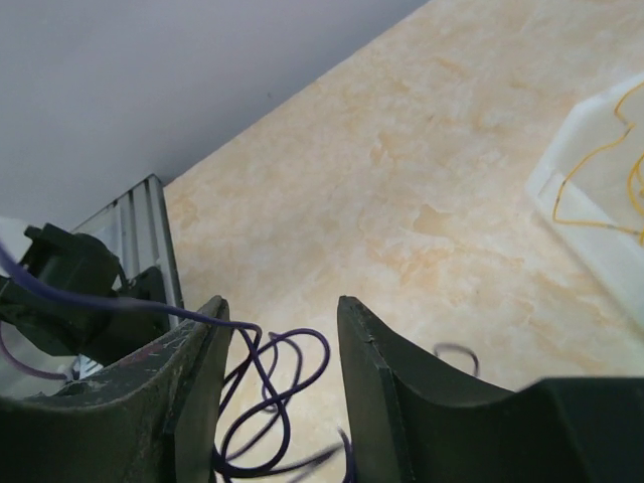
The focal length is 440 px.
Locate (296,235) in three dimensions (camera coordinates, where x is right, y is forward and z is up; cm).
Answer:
(-2.6, 43.1, 0.5)

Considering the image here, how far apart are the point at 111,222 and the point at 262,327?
0.361m

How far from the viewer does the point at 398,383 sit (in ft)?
0.252

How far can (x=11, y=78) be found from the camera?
1.674 feet

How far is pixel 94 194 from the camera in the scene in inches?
24.95

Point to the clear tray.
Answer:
[595,243]

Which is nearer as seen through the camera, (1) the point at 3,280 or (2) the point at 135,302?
(1) the point at 3,280

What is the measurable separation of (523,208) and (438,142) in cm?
11.7

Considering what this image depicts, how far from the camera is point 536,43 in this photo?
1.457ft

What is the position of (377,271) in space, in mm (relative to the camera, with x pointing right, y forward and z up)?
(45, 362, -24)

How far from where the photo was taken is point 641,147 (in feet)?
0.912

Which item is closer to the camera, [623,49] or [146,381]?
[146,381]

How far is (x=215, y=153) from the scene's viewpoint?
1.989ft

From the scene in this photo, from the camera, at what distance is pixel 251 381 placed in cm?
35.0

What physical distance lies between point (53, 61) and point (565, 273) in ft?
1.943

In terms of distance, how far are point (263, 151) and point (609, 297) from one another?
0.404 m

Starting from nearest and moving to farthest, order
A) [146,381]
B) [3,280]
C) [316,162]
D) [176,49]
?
1. [146,381]
2. [3,280]
3. [316,162]
4. [176,49]

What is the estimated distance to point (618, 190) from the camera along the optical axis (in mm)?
294
